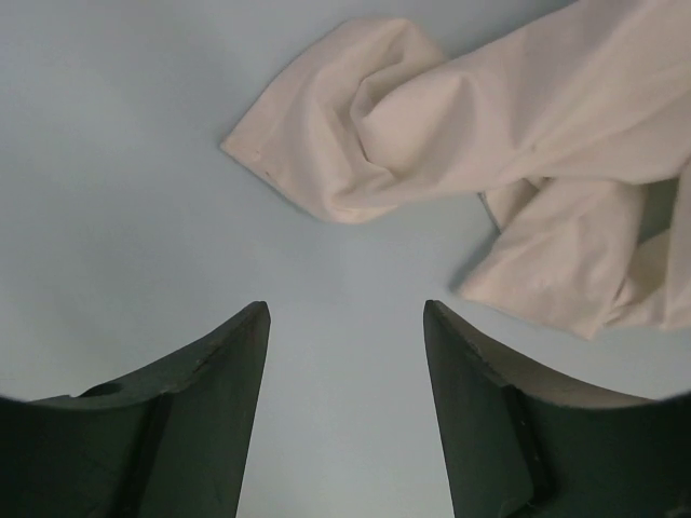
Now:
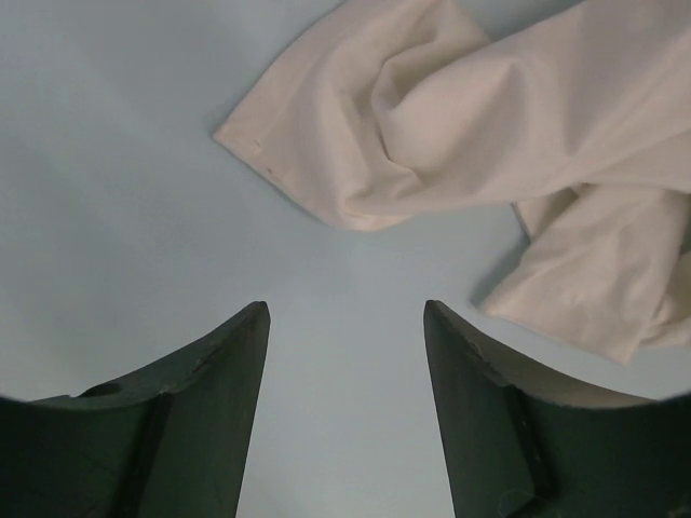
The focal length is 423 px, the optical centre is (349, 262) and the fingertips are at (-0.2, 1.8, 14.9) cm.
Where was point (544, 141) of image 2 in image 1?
[495, 139]
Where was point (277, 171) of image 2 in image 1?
[273, 174]
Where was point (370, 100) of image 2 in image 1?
[350, 112]
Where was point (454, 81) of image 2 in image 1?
[416, 92]
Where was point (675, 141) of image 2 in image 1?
[614, 138]
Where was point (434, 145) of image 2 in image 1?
[403, 146]
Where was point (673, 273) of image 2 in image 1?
[632, 258]
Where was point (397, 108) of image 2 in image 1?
[369, 116]
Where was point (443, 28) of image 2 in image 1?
[408, 51]
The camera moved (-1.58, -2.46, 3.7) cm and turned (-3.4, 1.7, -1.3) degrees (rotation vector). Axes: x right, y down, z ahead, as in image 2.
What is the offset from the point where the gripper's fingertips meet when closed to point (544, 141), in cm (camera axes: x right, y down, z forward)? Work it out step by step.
Match in image 1: (495, 139)
Lens distortion: small
Corrected for the turn = (495, 139) rotated by (3.4, -1.7, 1.3) degrees = (487, 116)
Parallax in x = 487 - 544 = -57 px
Pixels from centre = 487 - 349 = 138 px
Depth = (focal length * move right - pixels from centre * move ahead) / parallax = (423 * (-1.58) - 138 * 3.7) / (-57) = (-668.34 - 510.6) / (-57) = -1178.94 / (-57) = 20.7 cm
Right of the camera: about 9.7 cm
Down from the camera: about -6.0 cm
From the fingertips = (right, down, depth) - fingertips = (9.7, -6.0, 20.7) - (-0.2, 1.8, 14.9) = (9.9, -7.8, 5.8) cm
If I closed now, would that point be between the fingertips? no
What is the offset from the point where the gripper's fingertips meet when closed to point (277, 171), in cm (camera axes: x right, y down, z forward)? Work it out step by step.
Match in image 1: (273, 174)
Lens distortion: small
Corrected for the turn = (273, 174) rotated by (3.4, -1.7, 1.3) degrees = (261, 145)
Parallax in y = 145 - 171 = -26 px
Pixels from centre = 145 - 262 = -117 px
Depth = (focal length * move down - pixels from centre * move ahead) / parallax = (423 * (-2.46) - (-117) * 3.7) / (-26) = (-1040.58 - (-432.9)) / (-26) = -607.68 / (-26) = 23.4 cm
Right of the camera = (x - centre x) * depth / focal length = (277 - 349) * 23.4 / 423 = -4.0 cm
Down from the camera = (y - centre y) * depth / focal length = (171 - 262) * 23.4 / 423 = -5.0 cm
From the fingertips = (right, down, depth) - fingertips = (-4.0, -5.0, 23.4) - (-0.2, 1.8, 14.9) = (-3.8, -6.8, 8.5) cm
If I closed now, would that point be between the fingertips? no
